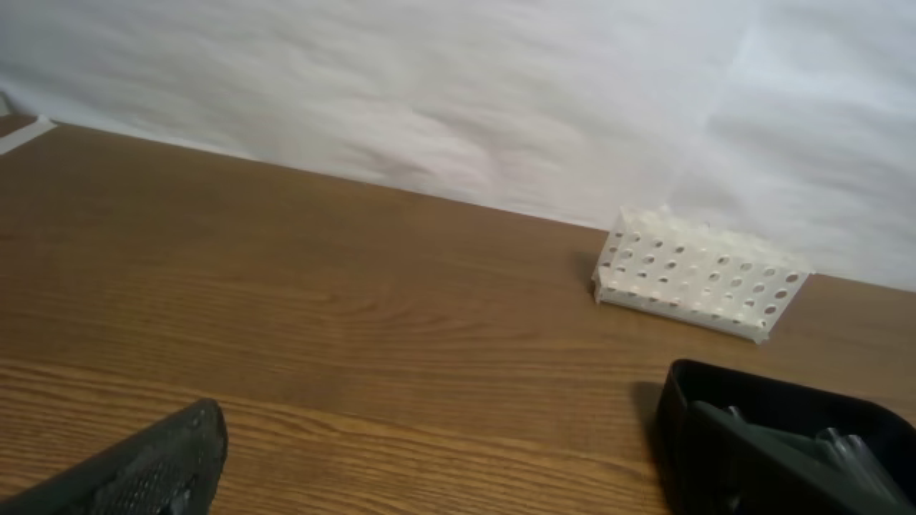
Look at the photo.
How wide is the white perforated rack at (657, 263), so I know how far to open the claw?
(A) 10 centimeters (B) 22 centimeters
A

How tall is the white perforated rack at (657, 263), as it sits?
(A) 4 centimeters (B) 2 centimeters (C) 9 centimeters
C

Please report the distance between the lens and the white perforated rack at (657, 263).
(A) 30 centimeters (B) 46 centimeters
B

